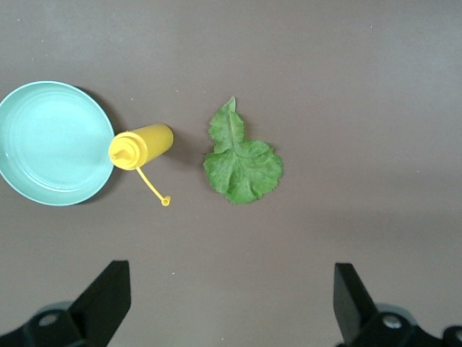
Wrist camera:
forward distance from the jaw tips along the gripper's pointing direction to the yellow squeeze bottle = 26.9 centimeters
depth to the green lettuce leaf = 55.8 centimeters
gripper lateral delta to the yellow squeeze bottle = left: 12.7 centimeters
